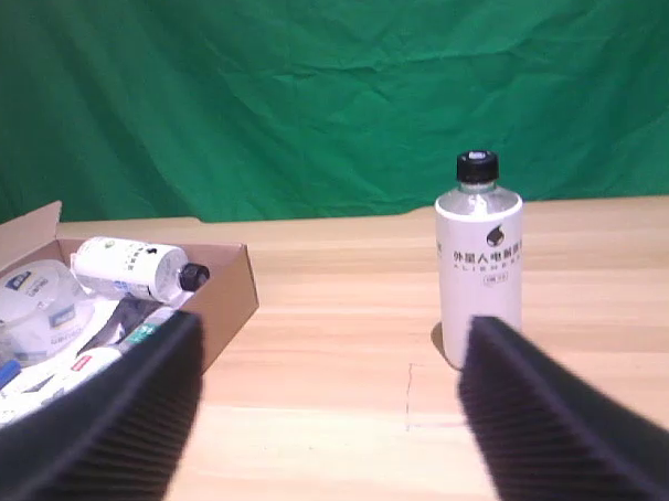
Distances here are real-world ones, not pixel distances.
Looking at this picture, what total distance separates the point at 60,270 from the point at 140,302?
9.6 cm

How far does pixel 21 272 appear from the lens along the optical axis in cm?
58.7

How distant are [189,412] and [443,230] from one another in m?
0.332

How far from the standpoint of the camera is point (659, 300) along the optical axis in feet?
1.737

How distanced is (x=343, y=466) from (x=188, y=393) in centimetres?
32.4

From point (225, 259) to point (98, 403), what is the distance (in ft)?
1.684

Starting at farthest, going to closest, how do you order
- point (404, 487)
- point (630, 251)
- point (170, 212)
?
point (170, 212) > point (630, 251) > point (404, 487)

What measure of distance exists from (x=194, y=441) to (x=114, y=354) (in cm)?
9.6

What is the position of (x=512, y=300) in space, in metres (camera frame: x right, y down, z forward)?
(0.142, 0.040, 0.436)

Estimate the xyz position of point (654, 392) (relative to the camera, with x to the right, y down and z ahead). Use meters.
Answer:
(0.247, 0.110, 0.428)

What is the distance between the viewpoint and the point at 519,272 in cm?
43.1

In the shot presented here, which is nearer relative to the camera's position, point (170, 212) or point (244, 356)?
point (244, 356)

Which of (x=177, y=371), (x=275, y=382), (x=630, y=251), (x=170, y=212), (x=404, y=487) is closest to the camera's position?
(x=177, y=371)

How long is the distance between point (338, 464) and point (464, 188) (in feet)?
0.741

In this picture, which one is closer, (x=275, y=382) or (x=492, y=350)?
(x=492, y=350)

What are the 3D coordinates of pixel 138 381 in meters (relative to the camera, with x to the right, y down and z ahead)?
(-0.031, 0.021, 0.088)

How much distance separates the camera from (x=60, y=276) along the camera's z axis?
58.6 cm

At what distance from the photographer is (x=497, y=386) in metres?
0.103

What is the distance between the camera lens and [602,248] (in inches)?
24.84

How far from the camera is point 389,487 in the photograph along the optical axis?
38.5 cm

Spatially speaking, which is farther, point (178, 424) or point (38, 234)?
point (38, 234)

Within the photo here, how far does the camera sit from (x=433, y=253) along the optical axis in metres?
0.677

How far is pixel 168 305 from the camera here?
57.7 cm
